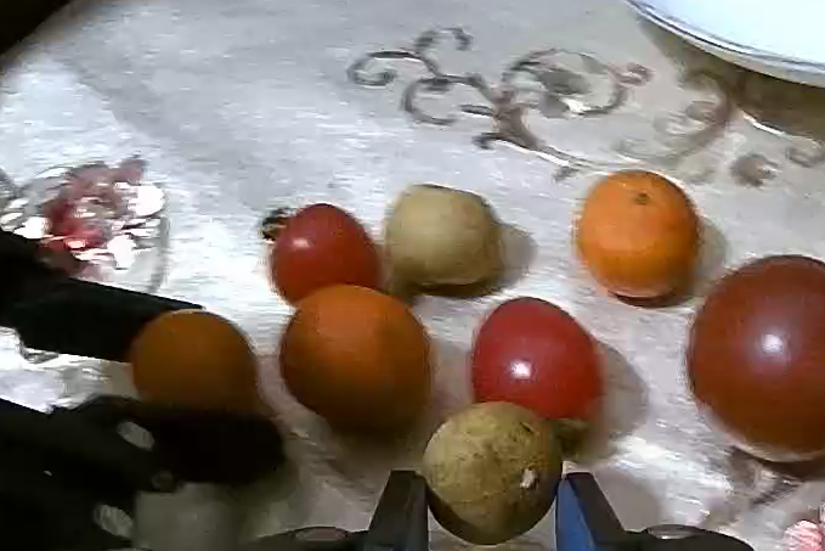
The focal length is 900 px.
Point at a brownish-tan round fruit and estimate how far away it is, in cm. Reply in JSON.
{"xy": [491, 474], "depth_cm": 13.4}
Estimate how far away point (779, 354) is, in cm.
16.5
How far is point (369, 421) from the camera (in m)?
0.199
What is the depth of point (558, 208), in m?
0.241
